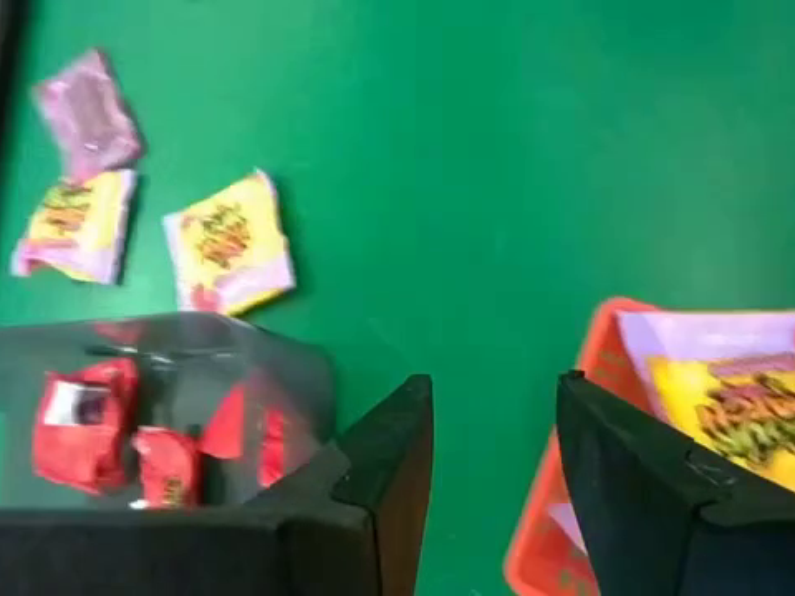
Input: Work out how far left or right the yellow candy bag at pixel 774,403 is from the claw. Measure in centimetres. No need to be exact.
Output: 10 cm to the right.
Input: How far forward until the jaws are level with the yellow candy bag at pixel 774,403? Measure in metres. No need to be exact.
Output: About 0.05 m.
